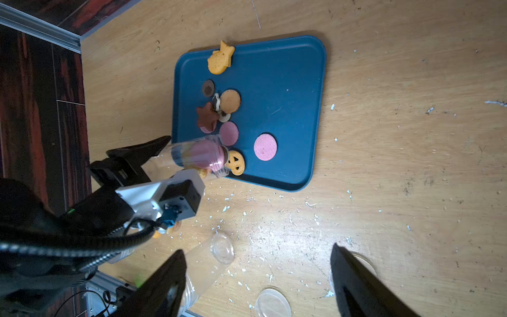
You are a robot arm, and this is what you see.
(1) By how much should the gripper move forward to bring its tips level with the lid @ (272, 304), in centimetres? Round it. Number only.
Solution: 11
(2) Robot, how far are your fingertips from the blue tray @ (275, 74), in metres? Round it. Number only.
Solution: 0.27
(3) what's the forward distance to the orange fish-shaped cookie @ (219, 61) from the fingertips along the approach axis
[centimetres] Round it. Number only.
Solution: 29
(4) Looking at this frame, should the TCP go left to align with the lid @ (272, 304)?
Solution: no
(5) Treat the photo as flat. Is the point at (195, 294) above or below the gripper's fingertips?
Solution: below
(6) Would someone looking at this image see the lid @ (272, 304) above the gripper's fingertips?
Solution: no
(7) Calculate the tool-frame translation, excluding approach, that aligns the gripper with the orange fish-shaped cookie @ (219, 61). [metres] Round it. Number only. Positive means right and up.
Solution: [-0.07, 0.09]
